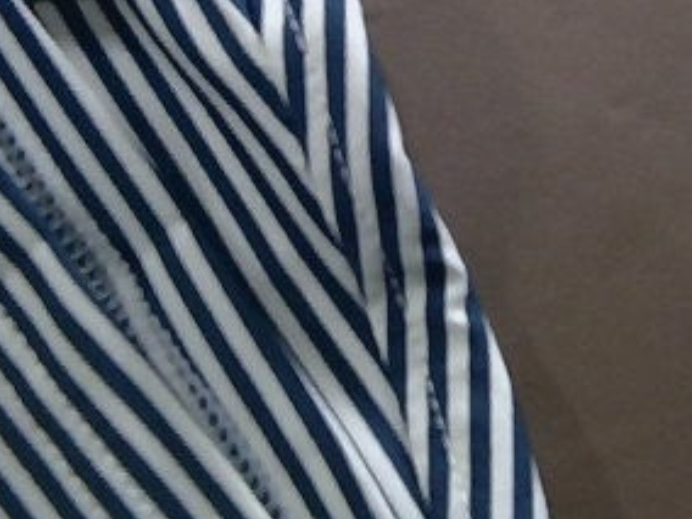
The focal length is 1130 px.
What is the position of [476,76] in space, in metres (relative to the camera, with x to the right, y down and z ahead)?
(0.020, -0.028, 0.169)

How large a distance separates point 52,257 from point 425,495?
65mm

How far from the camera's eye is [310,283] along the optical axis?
0.547ft

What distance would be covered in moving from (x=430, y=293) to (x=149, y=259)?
0.042 metres

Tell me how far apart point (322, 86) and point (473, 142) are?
2.6cm

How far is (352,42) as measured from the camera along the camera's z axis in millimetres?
157

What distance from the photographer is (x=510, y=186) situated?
168mm

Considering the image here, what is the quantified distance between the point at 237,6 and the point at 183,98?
0.058 ft

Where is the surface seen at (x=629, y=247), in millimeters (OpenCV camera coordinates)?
(42, -2, 164)

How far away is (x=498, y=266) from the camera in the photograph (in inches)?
6.58

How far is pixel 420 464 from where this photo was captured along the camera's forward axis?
0.532 ft

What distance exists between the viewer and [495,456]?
0.527 ft

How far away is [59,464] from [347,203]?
5.7 centimetres

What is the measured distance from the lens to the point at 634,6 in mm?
166

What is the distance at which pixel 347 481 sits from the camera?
0.161 meters

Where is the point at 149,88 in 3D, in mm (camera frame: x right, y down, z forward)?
(-30, -26, 171)

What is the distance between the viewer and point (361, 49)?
0.516 feet

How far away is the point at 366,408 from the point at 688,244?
5.3 cm
